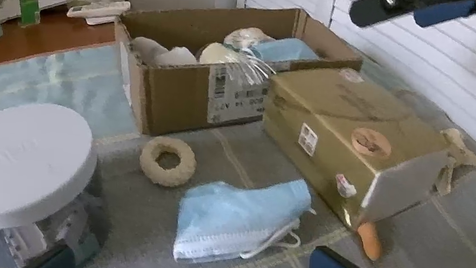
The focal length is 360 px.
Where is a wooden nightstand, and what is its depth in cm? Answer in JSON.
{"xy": [57, 33], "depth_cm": 65.8}
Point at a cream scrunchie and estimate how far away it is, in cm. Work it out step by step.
Location: (168, 177)
Endpoints: (140, 157), (195, 166)
Apparent size = √((195 - 140)² + (166 - 157)²) = 56 px
Physical size ≈ 4.2 cm
Distance from the camera = focal length × physical size / apparent size = 360 × 4.2 / 56 = 27.0 cm
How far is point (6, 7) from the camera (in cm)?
74.6
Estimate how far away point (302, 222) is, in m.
0.245
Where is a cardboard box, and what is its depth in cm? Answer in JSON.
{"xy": [361, 147], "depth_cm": 21.6}
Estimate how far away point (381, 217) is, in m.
0.238
